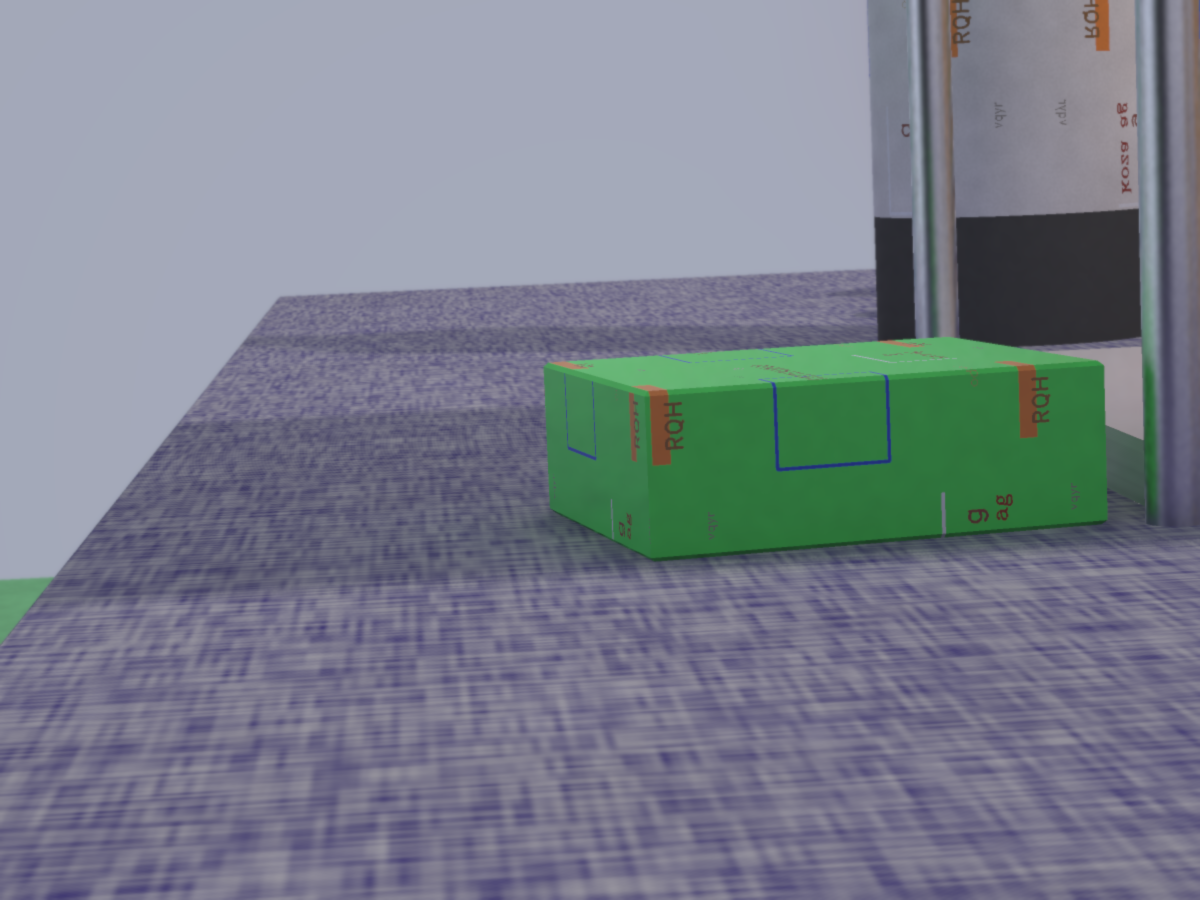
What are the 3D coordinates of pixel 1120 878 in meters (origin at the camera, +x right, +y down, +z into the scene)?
(0.048, 0.040, 0.260)

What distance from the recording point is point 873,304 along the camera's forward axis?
107.7 centimetres

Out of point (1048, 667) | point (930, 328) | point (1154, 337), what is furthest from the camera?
point (930, 328)

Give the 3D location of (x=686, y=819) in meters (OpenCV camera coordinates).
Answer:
(0.009, 0.038, 0.289)

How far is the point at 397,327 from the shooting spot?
1.06m

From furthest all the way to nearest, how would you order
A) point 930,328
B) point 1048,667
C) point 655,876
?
1. point 930,328
2. point 1048,667
3. point 655,876

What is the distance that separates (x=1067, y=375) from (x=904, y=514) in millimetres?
37

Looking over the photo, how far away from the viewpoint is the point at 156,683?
1.231 feet

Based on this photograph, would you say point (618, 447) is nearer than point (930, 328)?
Yes

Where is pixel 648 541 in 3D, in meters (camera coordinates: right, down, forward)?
(0.008, 0.015, 0.461)

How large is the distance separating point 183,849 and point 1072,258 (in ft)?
1.98

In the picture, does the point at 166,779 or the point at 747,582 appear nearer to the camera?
the point at 166,779

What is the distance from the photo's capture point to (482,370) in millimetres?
852

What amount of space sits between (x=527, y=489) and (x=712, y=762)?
25.1 cm

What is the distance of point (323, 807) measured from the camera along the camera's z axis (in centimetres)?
30.1

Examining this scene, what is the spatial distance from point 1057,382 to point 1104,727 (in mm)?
160

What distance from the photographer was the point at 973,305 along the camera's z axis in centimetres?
85.6

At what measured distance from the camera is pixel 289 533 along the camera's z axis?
1.687 ft

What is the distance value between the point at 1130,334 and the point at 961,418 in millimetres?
408

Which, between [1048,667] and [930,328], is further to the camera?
[930,328]

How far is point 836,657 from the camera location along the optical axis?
373mm

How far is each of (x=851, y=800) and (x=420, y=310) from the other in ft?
2.88

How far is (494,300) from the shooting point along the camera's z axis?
120.8 centimetres
